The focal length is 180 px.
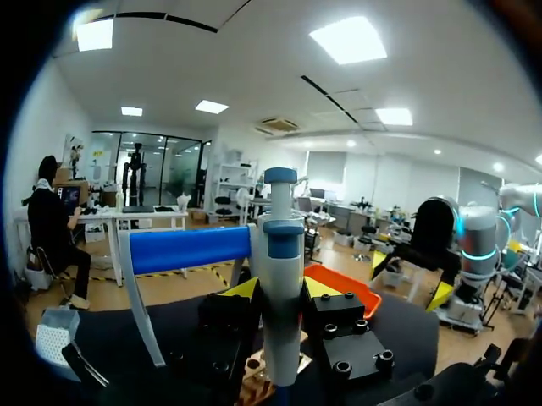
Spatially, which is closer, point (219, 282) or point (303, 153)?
point (219, 282)

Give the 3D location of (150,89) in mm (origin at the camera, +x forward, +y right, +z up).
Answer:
(1995, -2304, 2187)

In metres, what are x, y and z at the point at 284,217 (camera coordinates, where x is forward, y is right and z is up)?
(0.088, 0.002, -0.003)

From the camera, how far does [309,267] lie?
63.7cm

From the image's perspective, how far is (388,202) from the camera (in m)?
4.43

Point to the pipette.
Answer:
(279, 288)

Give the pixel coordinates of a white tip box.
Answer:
(53, 332)

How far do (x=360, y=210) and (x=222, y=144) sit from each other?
405.1cm

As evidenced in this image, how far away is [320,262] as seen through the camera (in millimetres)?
2643

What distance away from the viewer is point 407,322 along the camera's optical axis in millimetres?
407

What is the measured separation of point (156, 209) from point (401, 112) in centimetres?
358.7

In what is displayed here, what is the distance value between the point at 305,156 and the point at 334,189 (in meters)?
1.78

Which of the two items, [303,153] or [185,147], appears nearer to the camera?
[185,147]

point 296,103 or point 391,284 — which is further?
point 296,103

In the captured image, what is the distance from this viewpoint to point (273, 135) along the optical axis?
16.906 ft

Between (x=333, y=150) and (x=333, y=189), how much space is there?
52.09 inches

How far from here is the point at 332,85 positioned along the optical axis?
196.8 cm

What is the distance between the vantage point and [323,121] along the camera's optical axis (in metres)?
3.45

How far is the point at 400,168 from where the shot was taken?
4.12 m
